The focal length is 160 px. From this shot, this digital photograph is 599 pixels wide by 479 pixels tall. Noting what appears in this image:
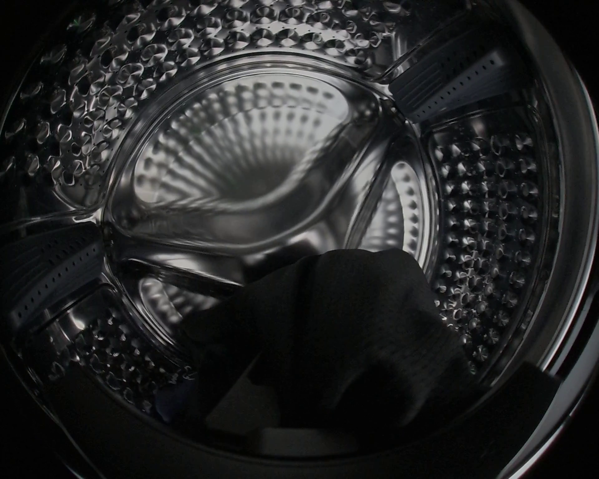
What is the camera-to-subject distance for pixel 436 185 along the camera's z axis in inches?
7.92

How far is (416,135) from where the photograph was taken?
0.183 metres

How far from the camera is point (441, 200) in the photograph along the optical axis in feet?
0.666

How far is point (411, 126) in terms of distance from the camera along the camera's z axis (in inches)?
7.01

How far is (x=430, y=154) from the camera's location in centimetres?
18.8

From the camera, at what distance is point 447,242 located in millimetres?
209

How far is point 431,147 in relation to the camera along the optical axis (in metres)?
0.180

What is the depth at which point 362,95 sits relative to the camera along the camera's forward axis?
159 mm

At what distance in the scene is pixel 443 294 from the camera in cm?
21.3
